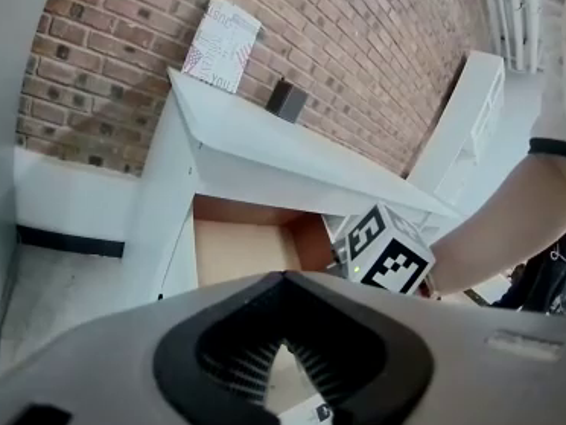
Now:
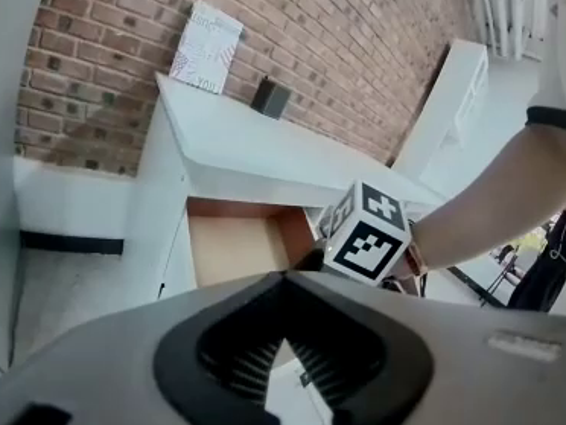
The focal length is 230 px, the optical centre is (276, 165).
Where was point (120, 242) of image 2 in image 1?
[121, 245]
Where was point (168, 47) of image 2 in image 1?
[182, 42]
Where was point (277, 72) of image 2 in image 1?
[294, 74]
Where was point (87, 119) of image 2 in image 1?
[93, 113]
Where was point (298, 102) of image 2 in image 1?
[314, 107]
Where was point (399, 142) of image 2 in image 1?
[414, 154]
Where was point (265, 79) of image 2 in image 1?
[281, 81]
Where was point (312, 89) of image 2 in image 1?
[329, 94]
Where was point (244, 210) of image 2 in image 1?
[255, 215]
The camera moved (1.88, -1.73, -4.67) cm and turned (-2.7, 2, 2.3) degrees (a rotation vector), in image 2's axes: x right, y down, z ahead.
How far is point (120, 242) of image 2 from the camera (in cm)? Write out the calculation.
In image 1: (121, 245)
Lens distortion: too large to triangulate
Depth by eye ≈ 79.1 cm
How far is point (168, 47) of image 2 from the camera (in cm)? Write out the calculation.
In image 1: (182, 42)
Lens distortion: too large to triangulate
Depth by eye ≈ 64.5 cm
